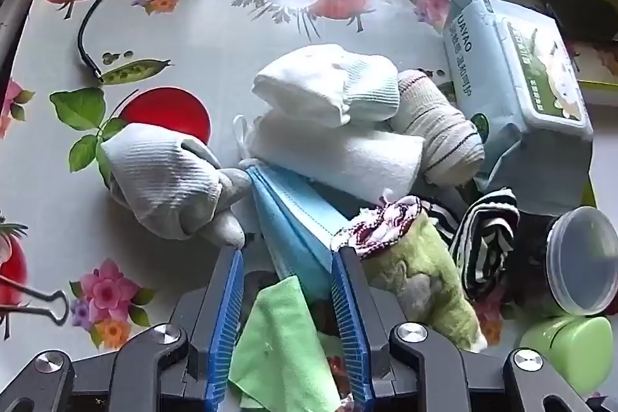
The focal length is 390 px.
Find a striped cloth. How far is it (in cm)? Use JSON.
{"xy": [481, 239], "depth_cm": 20.7}
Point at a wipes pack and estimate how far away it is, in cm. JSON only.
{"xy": [513, 76], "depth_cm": 22.2}
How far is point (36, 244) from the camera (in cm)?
22.3
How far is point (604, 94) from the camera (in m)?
0.278
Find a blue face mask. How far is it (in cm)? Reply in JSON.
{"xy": [298, 222], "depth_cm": 21.1}
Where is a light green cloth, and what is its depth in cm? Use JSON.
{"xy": [280, 368], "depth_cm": 18.7}
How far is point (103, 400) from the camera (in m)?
0.064
